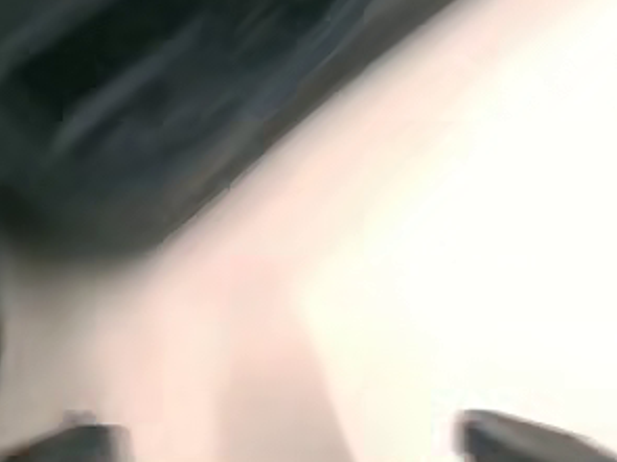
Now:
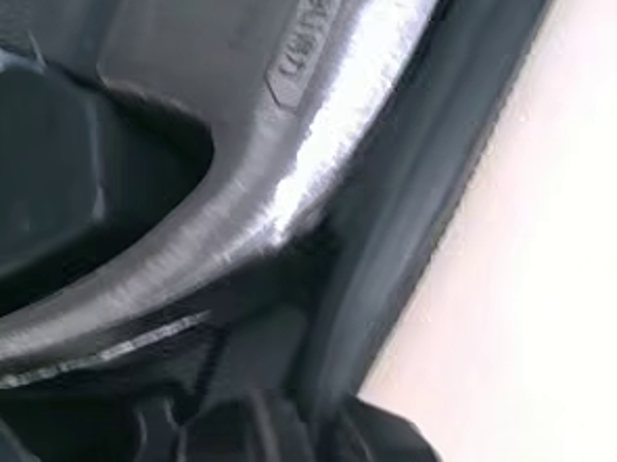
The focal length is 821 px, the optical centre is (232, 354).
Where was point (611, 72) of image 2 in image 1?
out of view
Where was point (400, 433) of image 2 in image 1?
out of view
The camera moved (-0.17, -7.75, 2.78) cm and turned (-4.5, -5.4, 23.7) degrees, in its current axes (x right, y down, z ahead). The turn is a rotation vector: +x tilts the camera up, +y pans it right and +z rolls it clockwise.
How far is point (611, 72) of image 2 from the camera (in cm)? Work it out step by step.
Same point in image 1: out of view, so can't triangulate
Depth ≈ 12.3 cm
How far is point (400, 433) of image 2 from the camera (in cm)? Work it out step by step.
Same point in image 1: out of view, so can't triangulate
Depth ≈ 8.1 cm
